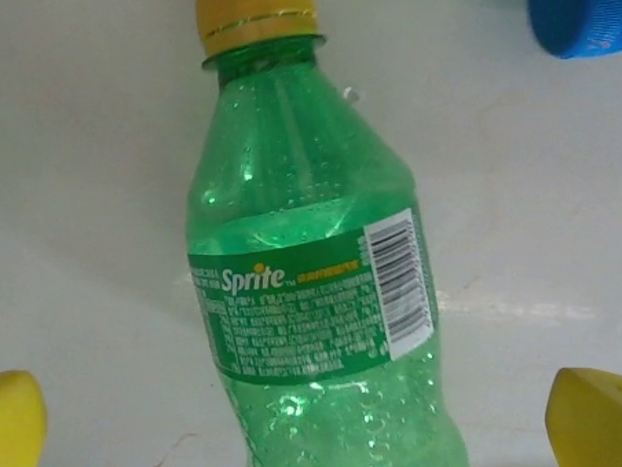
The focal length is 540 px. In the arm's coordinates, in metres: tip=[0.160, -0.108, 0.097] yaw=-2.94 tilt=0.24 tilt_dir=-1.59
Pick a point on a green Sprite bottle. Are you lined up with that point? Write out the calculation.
Green Sprite bottle: pixel (313, 307)
Spot straight below the gripper: (288, 335)
Offset right in the picture ≈ 0.005 m
Offset up in the picture ≈ 0.006 m
Picture right, in the arm's axes = (cos(yaw), sin(yaw)) = (cos(-2.94), sin(-2.94)) = (-0.980, -0.200)
Picture up, in the arm's axes = (-sin(yaw), cos(yaw)) = (0.200, -0.980)
Move = offset right * picture right + offset up * picture up = 0.005 * (-0.980, -0.200) + 0.006 * (0.200, -0.980) = (-0.004, -0.007) m
Target = tip + move = (0.160, -0.108) + (-0.004, -0.007) = (0.156, -0.115) m
Distance to move = sqrt((-0.004)^2 + (-0.007)^2) = 0.008 m
Lined up (within 0.02 m)? 0.008 < 0.02, so yes
